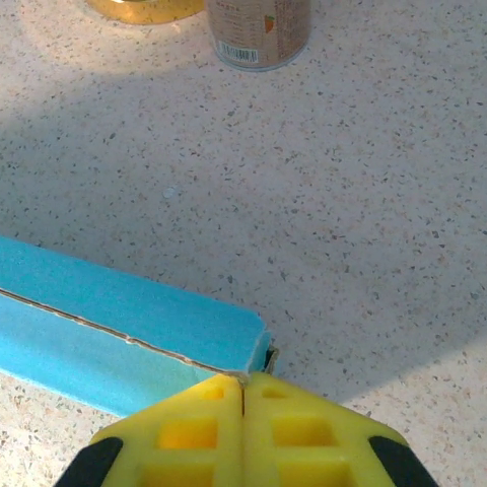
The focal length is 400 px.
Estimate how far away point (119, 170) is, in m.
0.272
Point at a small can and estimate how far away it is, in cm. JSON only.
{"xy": [262, 30], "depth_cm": 25.1}
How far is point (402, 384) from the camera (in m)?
0.210
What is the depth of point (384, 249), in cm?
23.4
